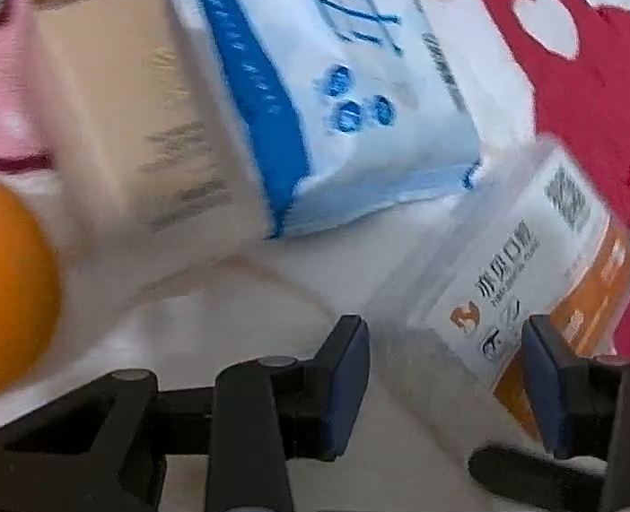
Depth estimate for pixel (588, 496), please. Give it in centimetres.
Close to 14.5 centimeters.
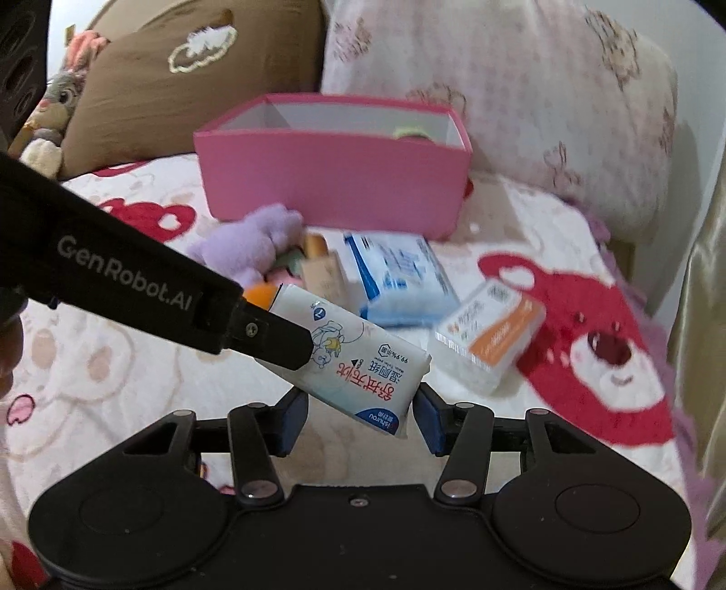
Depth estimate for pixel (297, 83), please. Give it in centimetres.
Close to 44.9 centimeters.
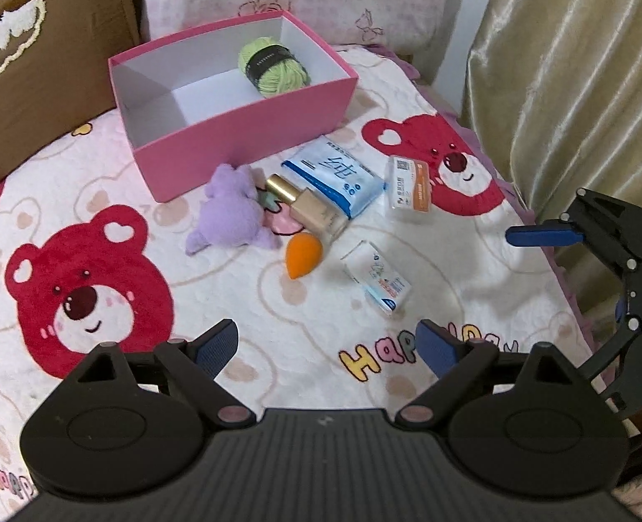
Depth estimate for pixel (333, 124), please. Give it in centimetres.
Close to 42.0 centimeters.
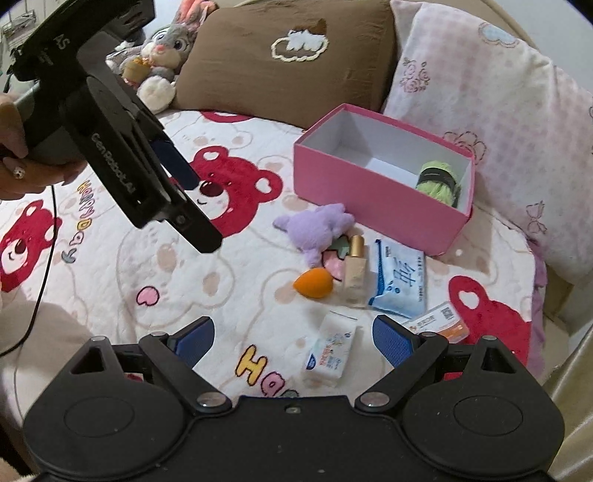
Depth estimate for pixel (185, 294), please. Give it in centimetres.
Close to 35.4 centimeters.
